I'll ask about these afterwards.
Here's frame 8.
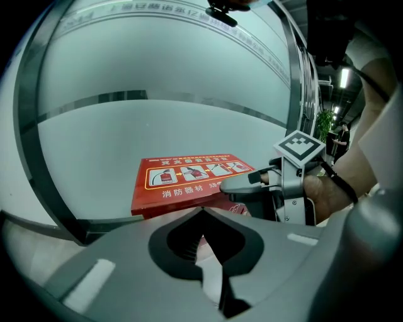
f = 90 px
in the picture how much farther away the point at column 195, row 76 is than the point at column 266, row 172 Something like 17.6 centimetres.
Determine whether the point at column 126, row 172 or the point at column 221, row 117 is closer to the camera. The point at column 126, row 172 is closest.
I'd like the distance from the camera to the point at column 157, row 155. Estimated at 39.1 centimetres.
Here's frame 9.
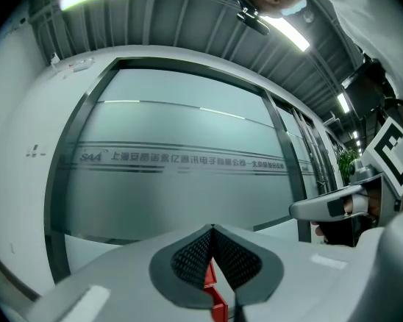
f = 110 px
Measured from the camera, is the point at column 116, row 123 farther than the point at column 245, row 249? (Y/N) Y
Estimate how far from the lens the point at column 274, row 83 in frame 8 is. Somewhere near 51.4 centimetres.
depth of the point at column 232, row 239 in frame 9 About 7.1 centimetres from the camera.
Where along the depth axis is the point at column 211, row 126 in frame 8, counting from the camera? Close to 45.1 centimetres.
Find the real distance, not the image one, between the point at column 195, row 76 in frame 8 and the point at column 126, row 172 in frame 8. Best guess: 50.8 centimetres.
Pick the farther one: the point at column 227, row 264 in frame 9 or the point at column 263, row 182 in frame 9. The point at column 263, row 182 in frame 9 is further away.
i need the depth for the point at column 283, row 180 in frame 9 93.5 centimetres from the camera.
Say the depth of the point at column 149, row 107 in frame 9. I'd estimate 84.5 centimetres.
